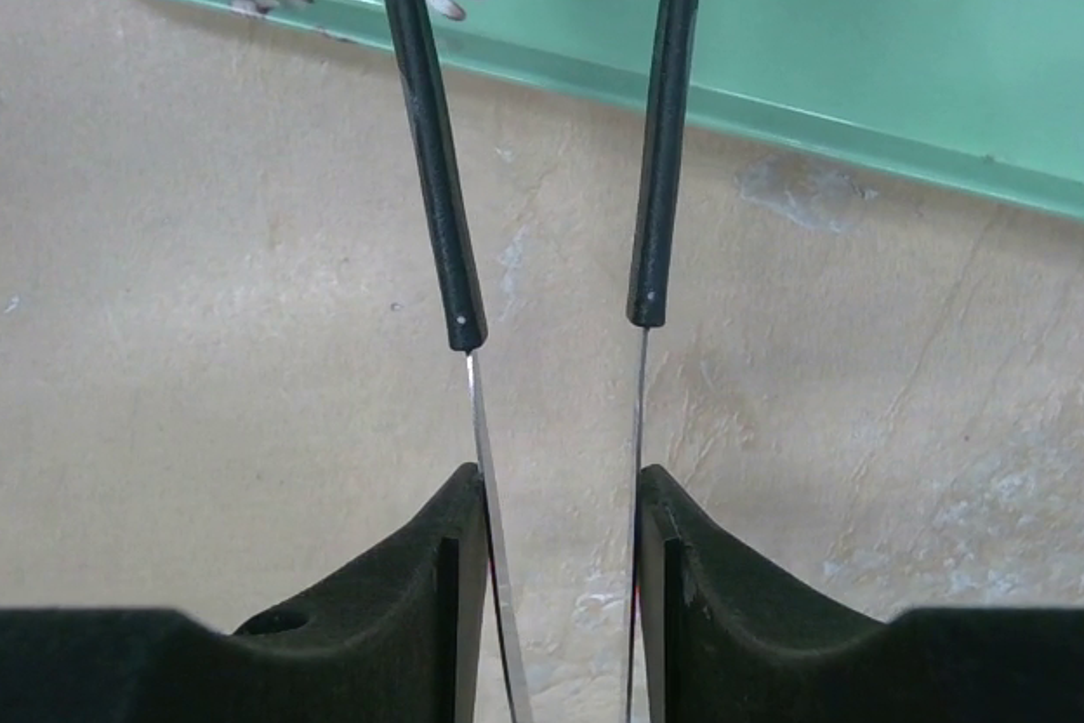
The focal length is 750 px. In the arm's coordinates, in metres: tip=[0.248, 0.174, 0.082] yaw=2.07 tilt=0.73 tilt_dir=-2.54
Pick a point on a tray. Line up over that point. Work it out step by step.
Tray: pixel (1070, 94)
Spot straight below the gripper: (589, 415)
Gap right in the image ≈ 0.124 m
Gap up in the image ≈ 0.086 m
Image right, in the arm's axes = (cos(yaw), sin(yaw)) = (cos(2.07), sin(2.07)) = (-0.479, 0.878)
Image up, in the arm's axes = (-sin(yaw), cos(yaw)) = (-0.878, -0.479)
Move = gap right × image right + gap up × image up = 0.124 × (-0.479, 0.878) + 0.086 × (-0.878, -0.479) = (-0.135, 0.068) m
Goal = tip + move = (0.248, 0.174) + (-0.135, 0.068) = (0.113, 0.242) m
Length of the move = √((-0.135)² + 0.068²) = 0.151 m
Lined up before the move (within 0.02 m)? 0.151 ≥ 0.02, so no
